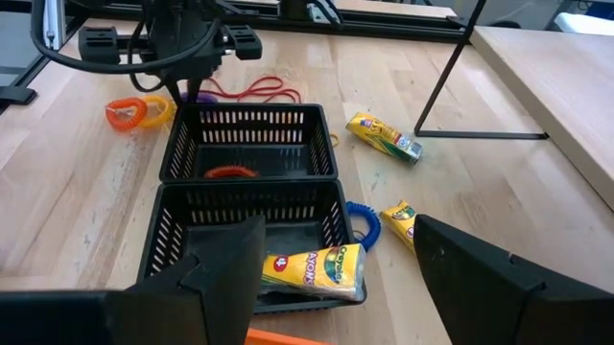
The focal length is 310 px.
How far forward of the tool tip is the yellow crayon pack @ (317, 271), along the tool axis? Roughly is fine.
About 0.08 meters, forward only.
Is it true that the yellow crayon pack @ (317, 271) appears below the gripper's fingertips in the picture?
Yes.
